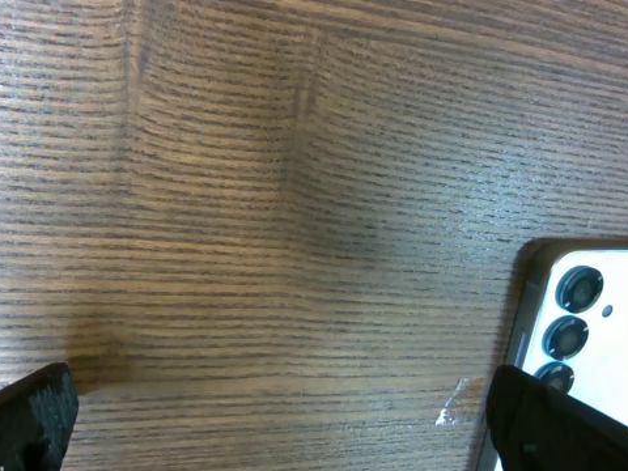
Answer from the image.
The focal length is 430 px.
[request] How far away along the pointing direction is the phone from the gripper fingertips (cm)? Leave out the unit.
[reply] 3.8
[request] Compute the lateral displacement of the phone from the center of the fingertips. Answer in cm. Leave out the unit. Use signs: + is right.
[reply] 10.2
